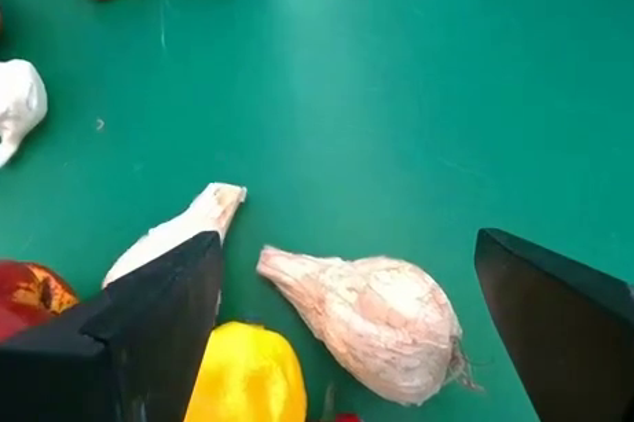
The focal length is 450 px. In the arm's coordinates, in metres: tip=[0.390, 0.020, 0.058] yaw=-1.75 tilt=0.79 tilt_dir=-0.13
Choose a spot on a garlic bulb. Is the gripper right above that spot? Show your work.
Garlic bulb: pixel (374, 315)
Where the gripper would land: (342, 284)
Error right in the picture ~ 0.009 m
Error up in the picture ~ -0.011 m
Picture right, in the arm's axes = (cos(yaw), sin(yaw)) = (cos(-1.75), sin(-1.75)) = (-0.178, -0.984)
Picture up, in the arm's axes = (-sin(yaw), cos(yaw)) = (0.984, -0.178)
Move = error right * picture right + error up * picture up = 0.009 * (-0.178, -0.984) + (-0.011) * (0.984, -0.178) = (-0.012, -0.007) m
New position = tip + move = (0.390, 0.020) + (-0.012, -0.007) = (0.378, 0.013) m
Length of the move = sqrt((-0.012)**2 + (-0.007)**2) = 0.014 m
Lined up (within 0.02 m)? 0.014 < 0.02, so yes
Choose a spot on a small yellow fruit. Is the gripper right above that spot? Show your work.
Small yellow fruit: pixel (245, 373)
Where the gripper would land: (342, 284)
Error right in the picture ~ -0.028 m
Error up in the picture ~ -0.025 m
Picture right, in the arm's axes = (cos(yaw), sin(yaw)) = (cos(-1.75), sin(-1.75)) = (-0.178, -0.984)
Picture up, in the arm's axes = (-sin(yaw), cos(yaw)) = (0.984, -0.178)
Move = error right * picture right + error up * picture up = -0.028 * (-0.178, -0.984) + (-0.025) * (0.984, -0.178) = (-0.020, 0.032) m
New position = tip + move = (0.390, 0.020) + (-0.020, 0.032) = (0.370, 0.052) m
Length of the move = sqrt((-0.020)**2 + 0.032**2) = 0.038 m
Lined up (within 0.02 m)? 0.038 >= 0.02, so no
